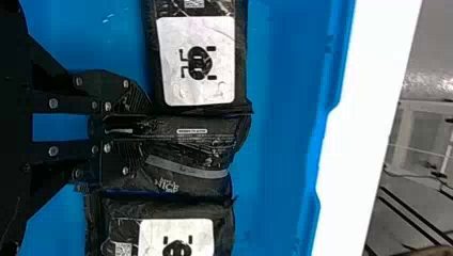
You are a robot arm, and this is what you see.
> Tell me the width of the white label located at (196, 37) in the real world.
58 millimeters.
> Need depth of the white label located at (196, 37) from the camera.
180 millimeters.
